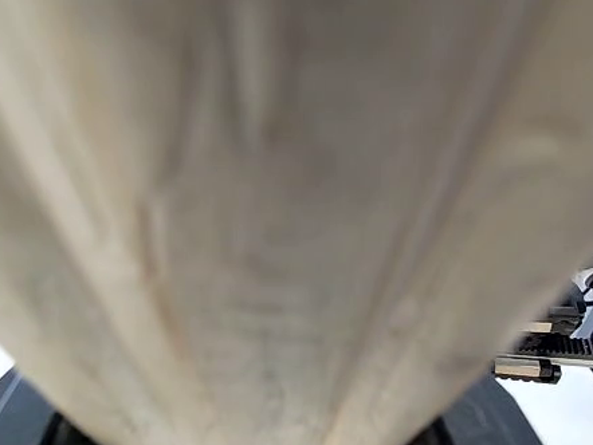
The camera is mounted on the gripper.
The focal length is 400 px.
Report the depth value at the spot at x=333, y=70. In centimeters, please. 3.5
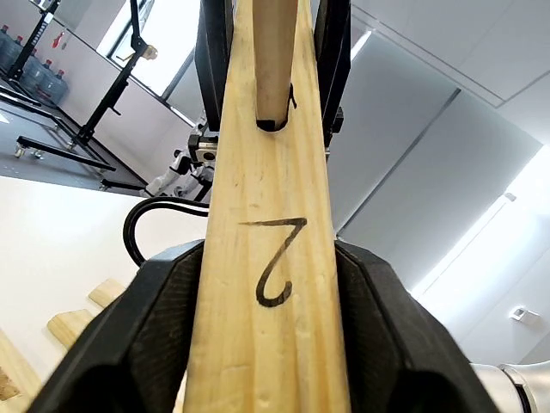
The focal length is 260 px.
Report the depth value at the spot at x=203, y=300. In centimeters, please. 7.3
